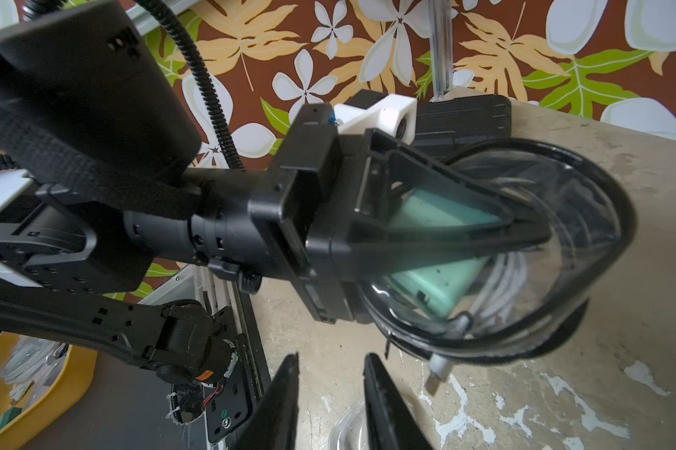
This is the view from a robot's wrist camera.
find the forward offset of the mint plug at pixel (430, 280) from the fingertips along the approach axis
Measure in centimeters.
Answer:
1.6 cm.
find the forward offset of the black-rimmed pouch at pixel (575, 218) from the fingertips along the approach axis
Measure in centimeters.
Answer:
2.6 cm.
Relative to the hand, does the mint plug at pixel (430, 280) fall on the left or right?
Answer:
Right.
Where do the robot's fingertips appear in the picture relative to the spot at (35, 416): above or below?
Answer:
Above.
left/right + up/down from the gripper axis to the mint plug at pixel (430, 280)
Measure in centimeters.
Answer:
3.8 cm to the right / 2.7 cm up.
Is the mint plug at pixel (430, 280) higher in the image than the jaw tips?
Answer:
Yes.
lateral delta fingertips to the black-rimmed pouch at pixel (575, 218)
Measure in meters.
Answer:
0.094 m to the right.
